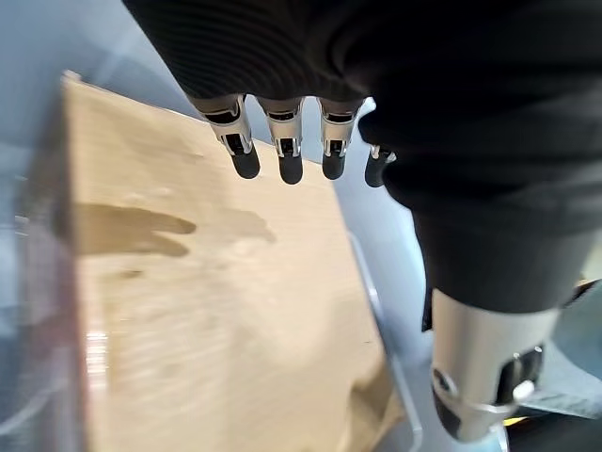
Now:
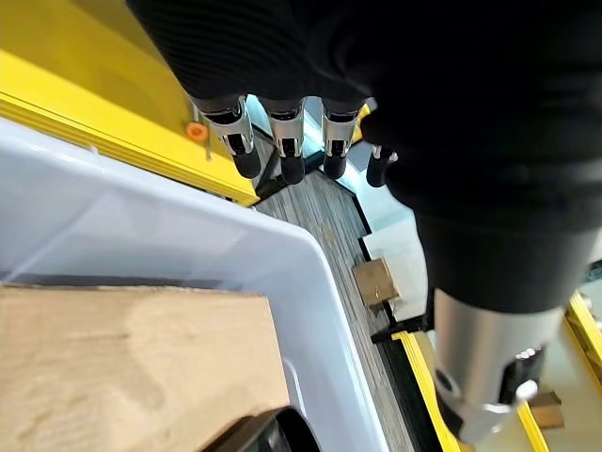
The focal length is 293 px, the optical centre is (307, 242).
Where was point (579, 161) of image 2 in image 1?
on the gripper
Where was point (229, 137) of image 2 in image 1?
on the gripper
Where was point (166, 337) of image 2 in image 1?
hidden
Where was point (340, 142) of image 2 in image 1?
on the gripper
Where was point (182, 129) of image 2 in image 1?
hidden
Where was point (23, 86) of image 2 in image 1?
out of view
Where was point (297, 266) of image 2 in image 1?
hidden
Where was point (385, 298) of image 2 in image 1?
hidden
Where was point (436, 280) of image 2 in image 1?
on the gripper
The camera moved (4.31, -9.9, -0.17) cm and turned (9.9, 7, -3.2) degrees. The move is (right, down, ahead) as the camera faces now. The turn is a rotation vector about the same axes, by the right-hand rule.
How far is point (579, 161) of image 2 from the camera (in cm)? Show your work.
Same point in image 1: it moves with the camera, so can't triangulate
Estimated depth ≈ 4.6 cm
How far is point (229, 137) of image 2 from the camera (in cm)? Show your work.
Same point in image 1: it moves with the camera, so can't triangulate
Estimated depth ≈ 14.5 cm
